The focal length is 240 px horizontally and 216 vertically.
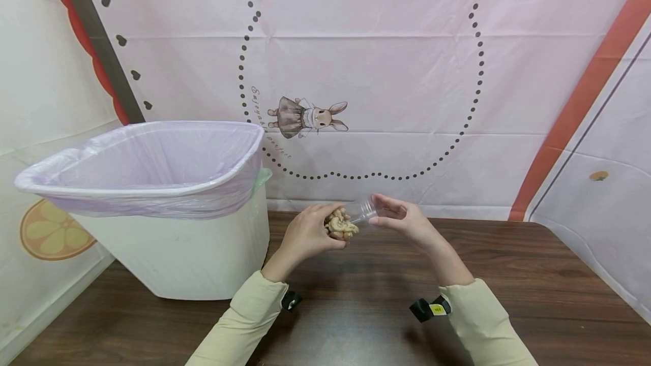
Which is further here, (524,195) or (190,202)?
(524,195)

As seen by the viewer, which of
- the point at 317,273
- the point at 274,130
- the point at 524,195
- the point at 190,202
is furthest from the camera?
the point at 524,195

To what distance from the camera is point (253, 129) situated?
410mm

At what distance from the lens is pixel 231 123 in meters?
0.43

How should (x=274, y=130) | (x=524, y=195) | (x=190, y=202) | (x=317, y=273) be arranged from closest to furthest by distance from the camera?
(x=190, y=202), (x=317, y=273), (x=274, y=130), (x=524, y=195)

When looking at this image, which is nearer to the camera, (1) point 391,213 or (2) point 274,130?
(1) point 391,213

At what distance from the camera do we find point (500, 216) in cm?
61.4

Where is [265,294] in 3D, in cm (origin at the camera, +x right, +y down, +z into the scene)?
(-8.5, 16.2, 31.3)

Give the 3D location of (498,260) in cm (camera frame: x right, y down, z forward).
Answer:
(35.2, 18.2, 50.6)

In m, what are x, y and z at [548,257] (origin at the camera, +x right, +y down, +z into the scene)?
(0.467, 0.178, 0.515)

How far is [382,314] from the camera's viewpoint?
0.41 meters

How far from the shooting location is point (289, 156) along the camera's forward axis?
22.48 inches

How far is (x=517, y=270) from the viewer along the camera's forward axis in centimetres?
48.4

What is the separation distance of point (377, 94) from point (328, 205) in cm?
27.9

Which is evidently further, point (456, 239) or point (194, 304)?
point (456, 239)

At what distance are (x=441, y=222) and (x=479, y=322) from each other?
0.35m

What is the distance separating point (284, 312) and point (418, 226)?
0.28 m

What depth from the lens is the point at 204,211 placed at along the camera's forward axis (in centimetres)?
28.1

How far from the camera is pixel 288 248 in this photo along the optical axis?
35.1 cm

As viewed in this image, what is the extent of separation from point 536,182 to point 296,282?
60.2 centimetres

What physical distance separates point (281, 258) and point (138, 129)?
1.179ft

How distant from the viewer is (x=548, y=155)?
0.54 metres

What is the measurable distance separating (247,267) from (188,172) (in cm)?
21.1
